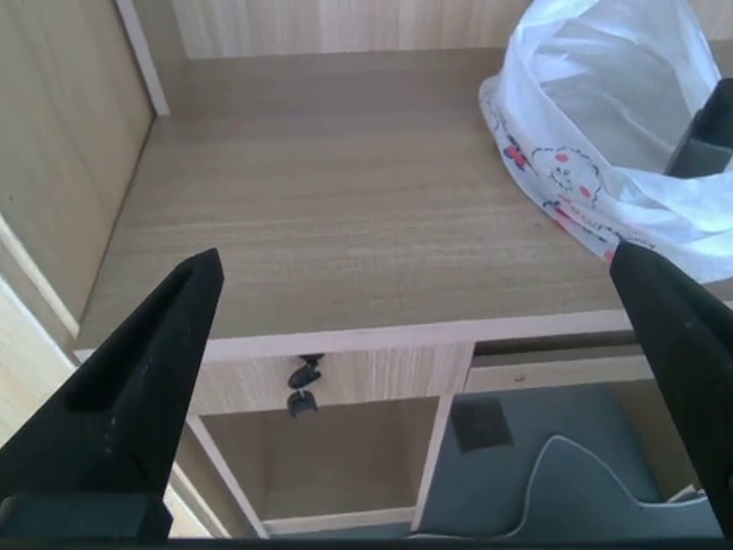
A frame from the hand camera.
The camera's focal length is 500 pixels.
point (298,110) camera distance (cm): 56.1
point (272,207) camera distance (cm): 45.7
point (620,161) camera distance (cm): 50.0
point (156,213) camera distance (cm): 45.1
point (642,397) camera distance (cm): 101.6
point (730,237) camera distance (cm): 35.3
